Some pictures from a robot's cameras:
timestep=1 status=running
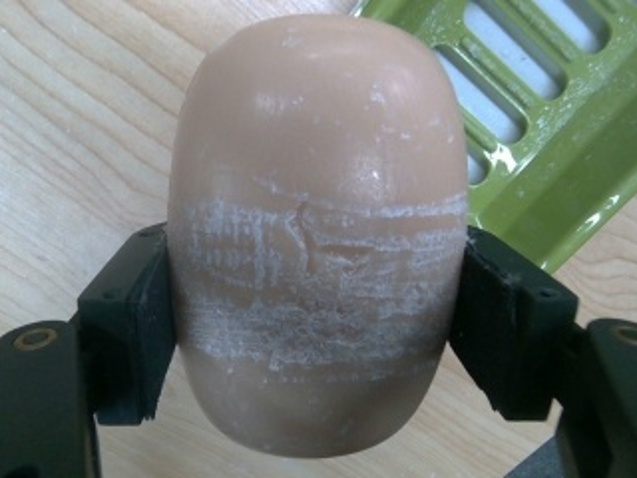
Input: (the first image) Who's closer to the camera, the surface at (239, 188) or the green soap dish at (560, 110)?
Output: the surface at (239, 188)
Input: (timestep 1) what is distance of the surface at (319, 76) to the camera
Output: about 6.6 cm
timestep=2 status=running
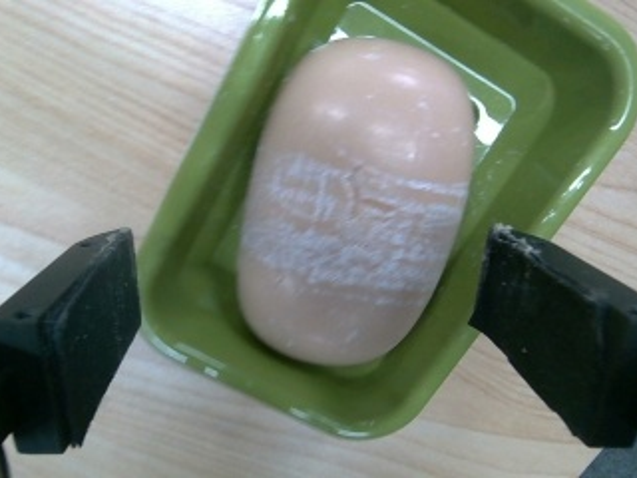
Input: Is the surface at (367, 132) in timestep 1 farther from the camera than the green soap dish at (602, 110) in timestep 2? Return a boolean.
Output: false
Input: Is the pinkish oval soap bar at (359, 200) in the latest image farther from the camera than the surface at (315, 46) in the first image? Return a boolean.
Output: true
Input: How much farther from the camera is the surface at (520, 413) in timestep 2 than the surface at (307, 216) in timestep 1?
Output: 10.3 cm
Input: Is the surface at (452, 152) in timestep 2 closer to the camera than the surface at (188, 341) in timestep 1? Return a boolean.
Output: false
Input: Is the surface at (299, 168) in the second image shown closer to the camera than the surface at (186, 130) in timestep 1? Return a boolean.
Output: false
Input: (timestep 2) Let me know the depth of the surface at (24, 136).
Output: about 13.2 cm
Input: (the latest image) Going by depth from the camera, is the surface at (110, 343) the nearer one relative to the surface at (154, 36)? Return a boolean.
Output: true
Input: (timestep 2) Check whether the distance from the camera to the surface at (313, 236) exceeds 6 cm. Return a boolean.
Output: true
